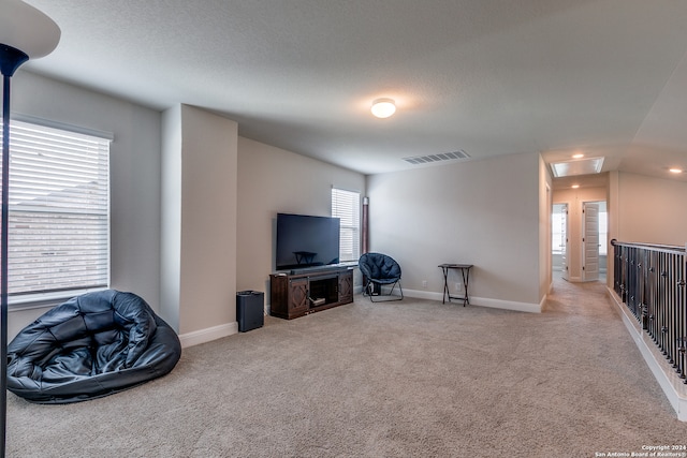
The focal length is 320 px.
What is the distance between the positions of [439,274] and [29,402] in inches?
207

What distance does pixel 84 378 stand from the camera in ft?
7.49

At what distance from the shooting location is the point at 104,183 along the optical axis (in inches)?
123

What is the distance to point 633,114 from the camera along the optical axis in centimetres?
336

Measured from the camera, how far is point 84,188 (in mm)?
2998

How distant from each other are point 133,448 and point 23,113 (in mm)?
2744

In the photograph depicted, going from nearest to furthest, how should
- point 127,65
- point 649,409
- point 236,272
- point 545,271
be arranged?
point 649,409 < point 127,65 < point 236,272 < point 545,271

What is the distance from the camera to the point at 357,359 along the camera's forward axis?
9.68 ft

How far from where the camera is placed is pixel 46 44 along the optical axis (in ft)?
4.10

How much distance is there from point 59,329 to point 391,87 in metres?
3.40

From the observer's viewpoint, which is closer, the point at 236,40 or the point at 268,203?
the point at 236,40

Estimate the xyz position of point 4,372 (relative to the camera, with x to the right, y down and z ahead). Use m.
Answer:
(-1.27, 0.54, 1.22)

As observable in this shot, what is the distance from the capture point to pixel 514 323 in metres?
4.21

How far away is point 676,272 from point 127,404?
4150mm

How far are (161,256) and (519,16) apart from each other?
12.2 ft

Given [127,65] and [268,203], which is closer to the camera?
[127,65]

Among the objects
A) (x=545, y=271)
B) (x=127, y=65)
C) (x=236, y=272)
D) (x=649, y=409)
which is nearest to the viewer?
(x=649, y=409)

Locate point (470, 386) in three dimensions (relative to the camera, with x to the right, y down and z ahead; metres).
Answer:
(0.95, 1.18, 2.43)

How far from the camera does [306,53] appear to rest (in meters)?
2.34

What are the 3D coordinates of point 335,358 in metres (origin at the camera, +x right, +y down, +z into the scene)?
(-0.07, 1.19, 2.97)

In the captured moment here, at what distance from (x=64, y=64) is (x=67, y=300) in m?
1.96

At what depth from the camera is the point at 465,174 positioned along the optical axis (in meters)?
5.56

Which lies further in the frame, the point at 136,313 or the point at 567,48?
the point at 136,313
